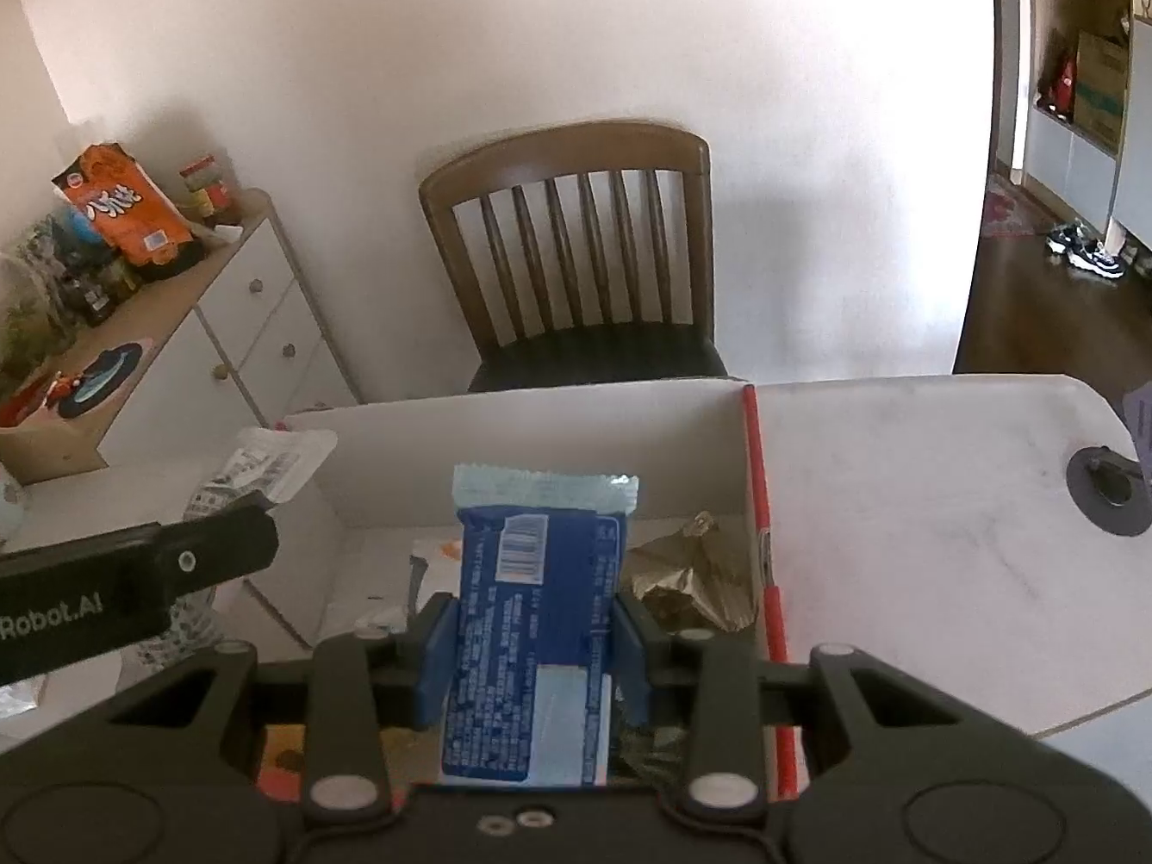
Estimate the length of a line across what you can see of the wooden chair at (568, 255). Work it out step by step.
Actual size ~ 43.4 cm
Edge pixels: (445, 265), (712, 245)
Size in pixels = sqrt((712 - 445)**2 + (265 - 245)**2) = 268 px
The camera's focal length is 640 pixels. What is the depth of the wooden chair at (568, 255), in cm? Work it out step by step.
Distance from the camera = focal length * actual size / size in pixels = 640 * 43.4 / 268 = 103.6 cm
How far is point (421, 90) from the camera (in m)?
0.87
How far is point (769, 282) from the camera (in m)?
1.09
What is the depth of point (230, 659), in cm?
8.3
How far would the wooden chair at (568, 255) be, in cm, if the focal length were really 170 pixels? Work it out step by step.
Distance from the camera = focal length * actual size / size in pixels = 170 * 43.4 / 268 = 27.5 cm
